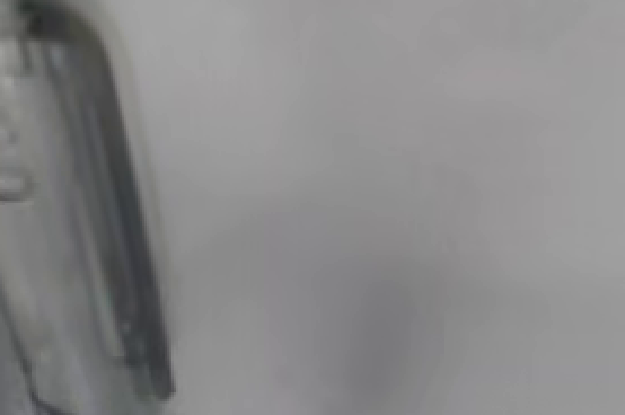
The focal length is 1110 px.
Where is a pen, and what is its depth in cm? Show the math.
Location: (55, 346)
Edge pixels: (15, 357), (163, 308)
Span in pixels = √((163 − 15)² + (357 − 308)²) = 156 px
Real span ≈ 1.5 cm
Depth = focal length × real span ÷ span in pixels = 1110 × 1.5 ÷ 156 = 10.7 cm
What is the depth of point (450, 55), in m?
0.10
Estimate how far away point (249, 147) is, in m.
0.11
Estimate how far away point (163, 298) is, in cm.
11.3
